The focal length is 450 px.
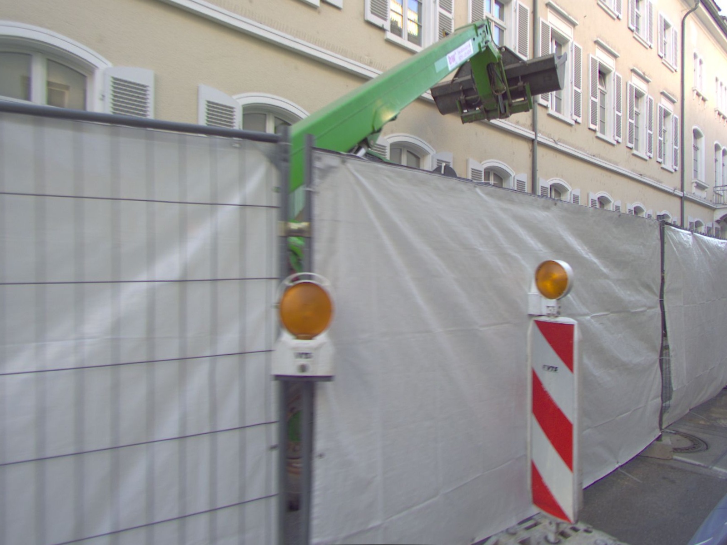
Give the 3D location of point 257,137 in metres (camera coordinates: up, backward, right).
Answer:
(0.45, -1.59, -0.37)

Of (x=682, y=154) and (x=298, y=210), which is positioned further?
(x=682, y=154)

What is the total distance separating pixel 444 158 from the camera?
6.93 feet

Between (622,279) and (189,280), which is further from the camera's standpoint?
(622,279)

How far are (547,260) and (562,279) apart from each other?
27 centimetres

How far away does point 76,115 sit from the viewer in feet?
4.67

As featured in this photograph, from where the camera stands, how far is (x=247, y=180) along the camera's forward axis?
1.61 meters

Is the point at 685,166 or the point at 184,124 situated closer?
the point at 184,124

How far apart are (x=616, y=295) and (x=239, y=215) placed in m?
2.72

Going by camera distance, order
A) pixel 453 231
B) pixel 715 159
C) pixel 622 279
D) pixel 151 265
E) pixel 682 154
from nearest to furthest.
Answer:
pixel 151 265 → pixel 453 231 → pixel 622 279 → pixel 682 154 → pixel 715 159

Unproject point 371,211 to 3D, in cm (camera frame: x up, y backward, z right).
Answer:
(22, -171, 3)

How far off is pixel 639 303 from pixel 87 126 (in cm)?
362

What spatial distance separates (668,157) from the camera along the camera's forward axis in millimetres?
17838

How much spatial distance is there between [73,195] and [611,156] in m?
15.8

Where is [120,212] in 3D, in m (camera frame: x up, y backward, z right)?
(0.20, -1.59, -0.84)

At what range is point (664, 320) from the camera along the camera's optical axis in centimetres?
372

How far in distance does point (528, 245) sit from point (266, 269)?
5.09 ft

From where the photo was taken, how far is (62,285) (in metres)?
1.52

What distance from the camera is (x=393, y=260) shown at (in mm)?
1740

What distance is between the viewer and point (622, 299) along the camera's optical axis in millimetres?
3187

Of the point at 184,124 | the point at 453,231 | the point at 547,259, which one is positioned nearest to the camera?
the point at 184,124

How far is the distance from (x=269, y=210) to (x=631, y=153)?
55.3ft

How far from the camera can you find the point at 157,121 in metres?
1.49
